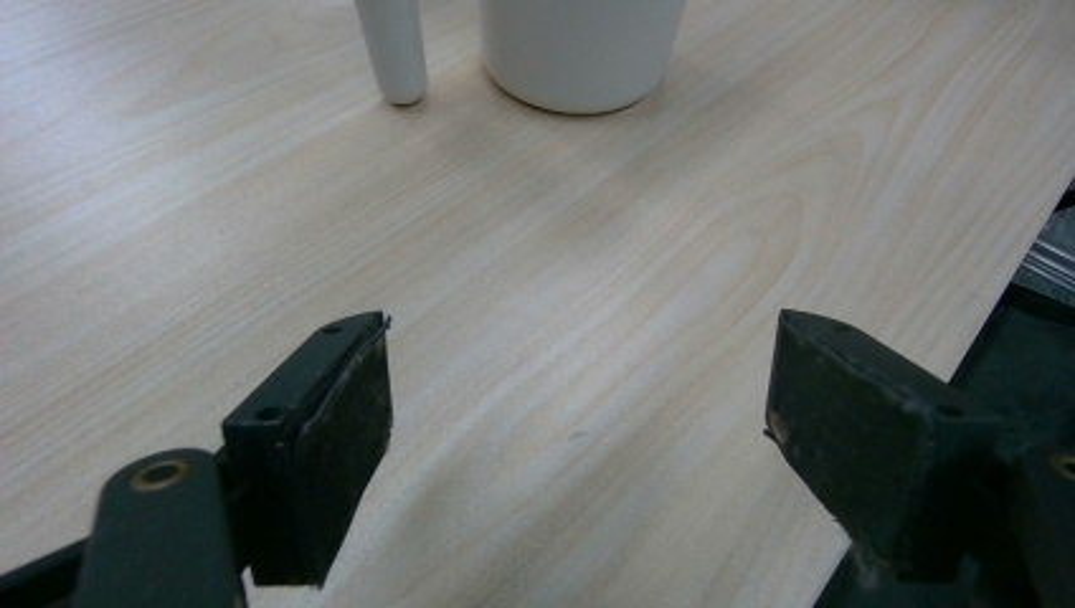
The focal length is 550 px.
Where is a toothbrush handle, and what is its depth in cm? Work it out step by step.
Location: (394, 51)
Edges: (370, 54), (423, 47)
Apparent size = √((423 − 370)² + (54 − 47)²) = 53 px
Real size ≈ 1.7 cm
Distance from the camera = focal length × real size / apparent size = 550 × 1.7 / 53 = 17.6 cm
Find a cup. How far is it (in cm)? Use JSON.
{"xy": [579, 51], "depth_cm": 17.4}
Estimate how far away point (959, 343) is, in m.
0.149
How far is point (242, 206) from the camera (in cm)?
16.5
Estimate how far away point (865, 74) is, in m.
0.219
